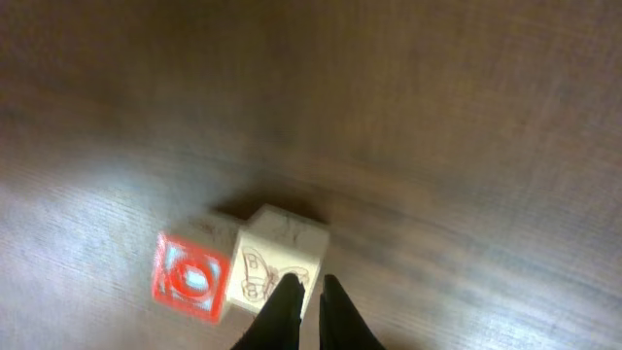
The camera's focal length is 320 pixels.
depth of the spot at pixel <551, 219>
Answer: 5 inches
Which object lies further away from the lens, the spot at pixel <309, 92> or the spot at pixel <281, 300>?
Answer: The spot at pixel <309, 92>
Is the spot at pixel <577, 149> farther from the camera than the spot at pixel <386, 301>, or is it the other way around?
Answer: The spot at pixel <386, 301>
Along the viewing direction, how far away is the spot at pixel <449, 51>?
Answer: 5 inches
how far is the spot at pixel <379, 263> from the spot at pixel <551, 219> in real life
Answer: 3 inches
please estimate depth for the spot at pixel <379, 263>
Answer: 5 inches
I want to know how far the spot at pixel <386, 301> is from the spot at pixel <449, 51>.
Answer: 4 inches
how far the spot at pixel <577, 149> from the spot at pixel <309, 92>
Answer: 4 inches
